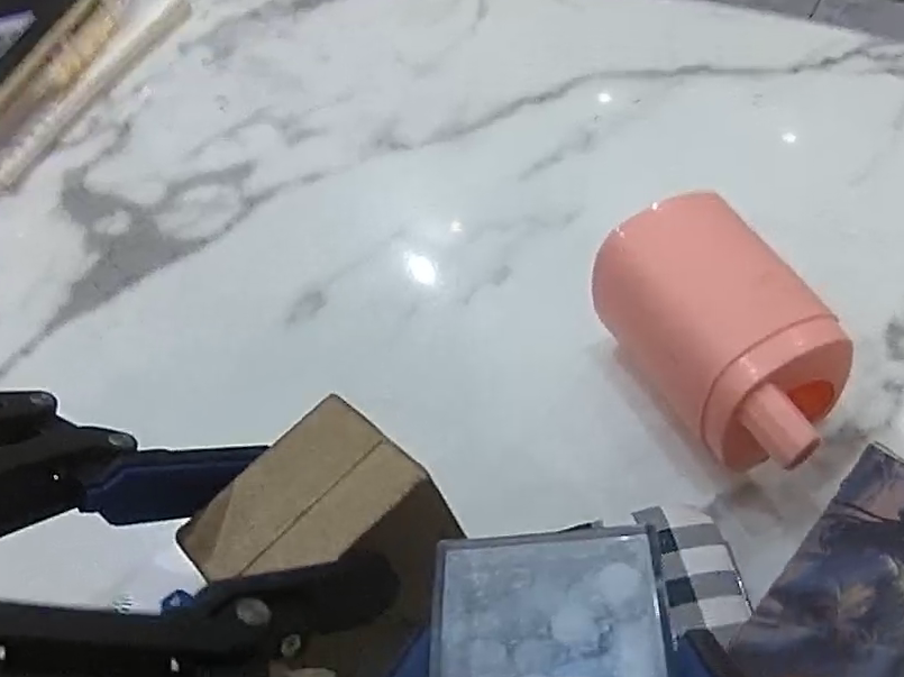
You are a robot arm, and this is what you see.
(1) Were this image turned on its side counterclockwise, would the pink cylinder at [719, 331] be shown above or below the picture card at [887, 587]?
Solution: below
(2) In the image, which direction should the pink cylinder at [719, 331] be nudged to increase its distance from the picture card at [887, 587], left or right?
Solution: left
